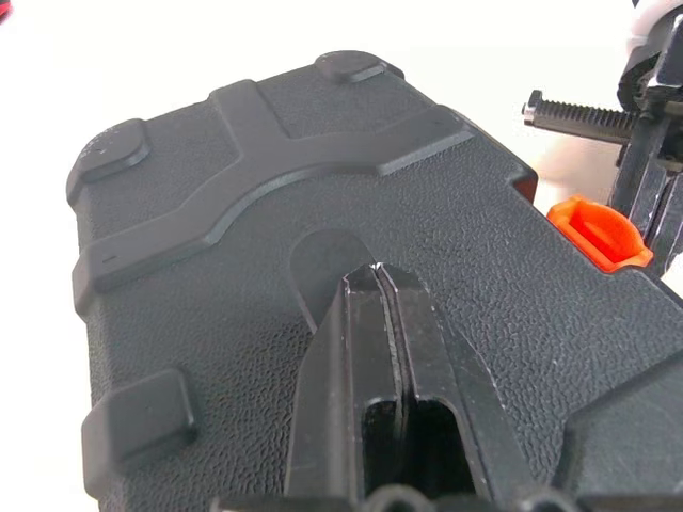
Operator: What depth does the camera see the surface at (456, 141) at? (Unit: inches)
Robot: around 5.6 in
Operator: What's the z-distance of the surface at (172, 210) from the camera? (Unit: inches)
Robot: around 5.2 in
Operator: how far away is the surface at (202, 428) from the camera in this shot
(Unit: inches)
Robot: around 3.7 in
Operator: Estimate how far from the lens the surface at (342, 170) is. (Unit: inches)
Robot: around 5.3 in
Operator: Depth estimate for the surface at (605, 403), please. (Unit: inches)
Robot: around 3.3 in
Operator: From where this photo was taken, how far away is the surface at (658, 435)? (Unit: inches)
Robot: around 3.1 in
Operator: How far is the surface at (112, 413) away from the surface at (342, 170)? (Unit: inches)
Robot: around 3.6 in
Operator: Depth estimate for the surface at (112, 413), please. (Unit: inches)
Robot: around 3.4 in
